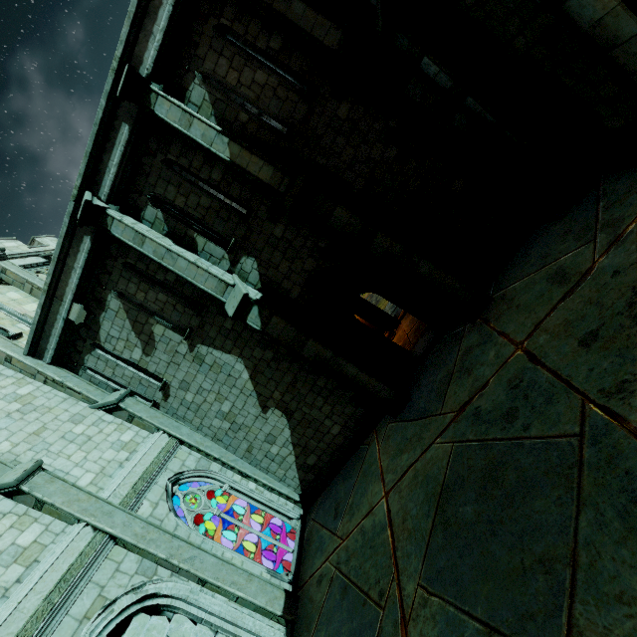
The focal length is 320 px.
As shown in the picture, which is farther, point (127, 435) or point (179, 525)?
point (127, 435)

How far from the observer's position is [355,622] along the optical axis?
5828 mm

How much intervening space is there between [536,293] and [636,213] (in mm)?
1830

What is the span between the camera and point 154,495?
8.55 meters

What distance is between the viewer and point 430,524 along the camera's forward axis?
5.49 meters

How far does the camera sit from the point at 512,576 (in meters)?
3.87

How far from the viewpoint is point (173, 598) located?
7180 mm

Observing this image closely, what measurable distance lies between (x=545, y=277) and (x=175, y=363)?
10.0 m

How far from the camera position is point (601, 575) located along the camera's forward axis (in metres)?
3.14

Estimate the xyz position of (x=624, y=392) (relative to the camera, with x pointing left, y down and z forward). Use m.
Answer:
(-3.70, 0.90, 3.85)

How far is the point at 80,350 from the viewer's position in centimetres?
1020

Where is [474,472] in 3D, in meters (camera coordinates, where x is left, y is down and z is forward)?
(-2.56, 2.53, 5.24)

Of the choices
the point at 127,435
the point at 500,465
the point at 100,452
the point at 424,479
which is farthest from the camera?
the point at 127,435

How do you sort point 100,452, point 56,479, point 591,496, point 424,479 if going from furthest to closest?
point 100,452 > point 56,479 > point 424,479 > point 591,496

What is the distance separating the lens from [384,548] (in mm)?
6203

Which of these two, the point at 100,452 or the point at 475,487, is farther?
the point at 100,452

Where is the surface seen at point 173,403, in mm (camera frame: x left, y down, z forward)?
(4788, 2814, 10531)

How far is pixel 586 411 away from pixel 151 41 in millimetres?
10993

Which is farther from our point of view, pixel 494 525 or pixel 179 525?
pixel 179 525

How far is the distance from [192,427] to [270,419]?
109 inches

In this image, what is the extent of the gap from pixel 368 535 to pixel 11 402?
33.7 ft

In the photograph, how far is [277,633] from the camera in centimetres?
752

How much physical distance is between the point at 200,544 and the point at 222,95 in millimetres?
11223
